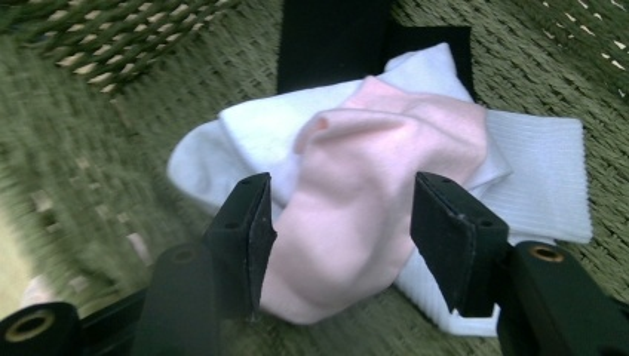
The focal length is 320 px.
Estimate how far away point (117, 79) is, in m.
0.209
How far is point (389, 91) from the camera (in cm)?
17.5
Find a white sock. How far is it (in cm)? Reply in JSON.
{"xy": [534, 178], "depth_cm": 17.2}
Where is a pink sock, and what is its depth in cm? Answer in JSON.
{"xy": [371, 200], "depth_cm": 13.9}
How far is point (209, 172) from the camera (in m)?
0.184
